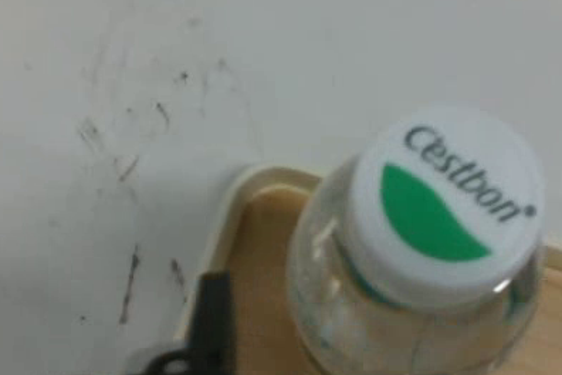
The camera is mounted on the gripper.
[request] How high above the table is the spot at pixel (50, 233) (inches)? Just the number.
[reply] 0.0
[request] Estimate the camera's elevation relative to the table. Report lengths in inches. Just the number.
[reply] 12.6
